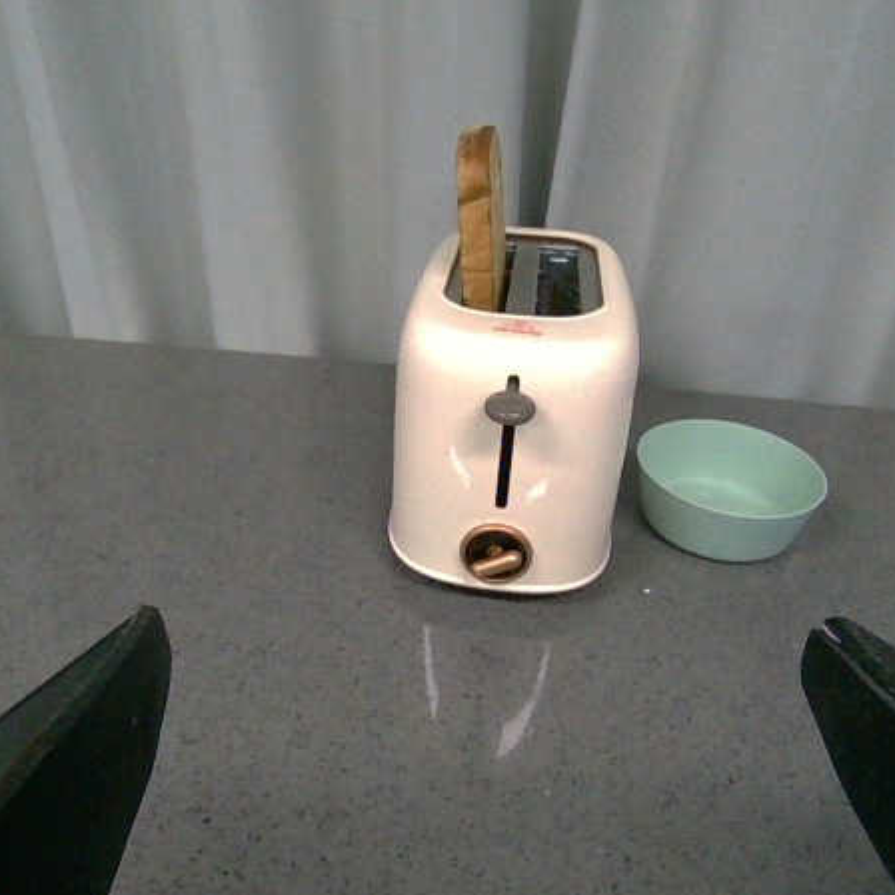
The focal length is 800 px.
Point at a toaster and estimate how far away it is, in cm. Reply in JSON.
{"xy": [514, 396], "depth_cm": 37.0}
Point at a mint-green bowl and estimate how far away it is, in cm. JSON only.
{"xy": [732, 490], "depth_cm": 56.5}
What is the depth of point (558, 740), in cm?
38.1
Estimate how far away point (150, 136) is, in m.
0.678
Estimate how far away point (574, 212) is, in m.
0.645
